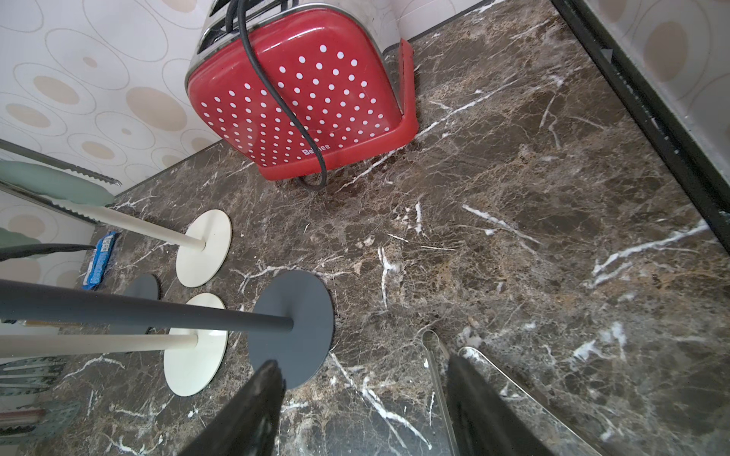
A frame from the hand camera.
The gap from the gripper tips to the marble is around 24.3 centimetres.
